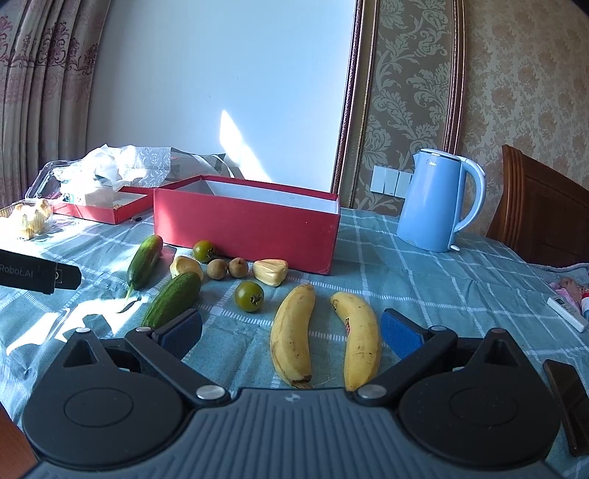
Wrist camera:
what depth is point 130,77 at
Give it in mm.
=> 937 mm
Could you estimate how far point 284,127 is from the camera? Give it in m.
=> 0.942 m
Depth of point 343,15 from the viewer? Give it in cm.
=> 74.3 cm
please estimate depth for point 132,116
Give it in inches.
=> 39.5 in
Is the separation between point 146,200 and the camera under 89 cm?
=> yep
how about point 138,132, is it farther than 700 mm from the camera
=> yep
